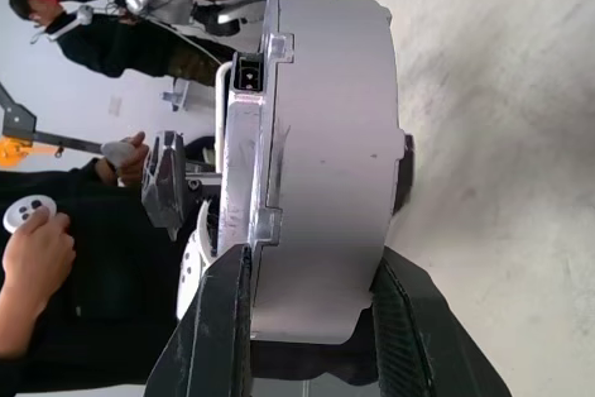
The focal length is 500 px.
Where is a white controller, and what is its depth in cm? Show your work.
Pixel: (28, 215)
Edge pixels: (2, 222), (52, 199)
Size in pixels = √((52 - 2)² + (222 - 199)²) = 55 px
True size ≈ 7.4 cm
Distance = focal length × true size / size in pixels = 500 × 7.4 / 55 = 67.3 cm
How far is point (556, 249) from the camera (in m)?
0.20
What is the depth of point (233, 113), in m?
0.10
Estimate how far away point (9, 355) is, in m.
0.63
